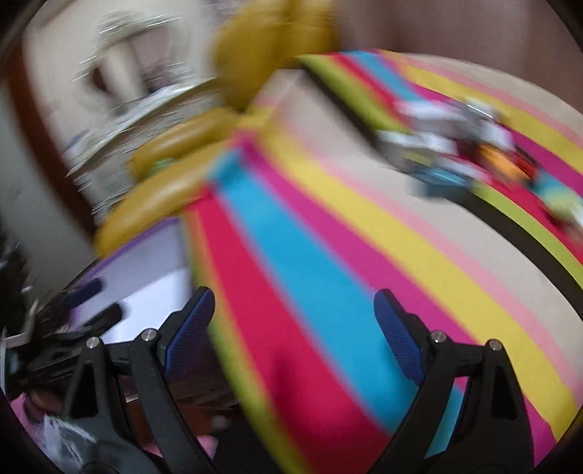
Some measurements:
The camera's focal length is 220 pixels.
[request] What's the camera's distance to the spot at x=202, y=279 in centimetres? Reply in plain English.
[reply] 21 centimeters.
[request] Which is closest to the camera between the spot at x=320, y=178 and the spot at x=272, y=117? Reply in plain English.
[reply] The nearer one is the spot at x=320, y=178.
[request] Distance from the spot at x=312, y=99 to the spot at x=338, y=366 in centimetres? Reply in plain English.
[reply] approx 36 centimeters
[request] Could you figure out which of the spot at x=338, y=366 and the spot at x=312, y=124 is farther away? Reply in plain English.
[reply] The spot at x=312, y=124 is further.
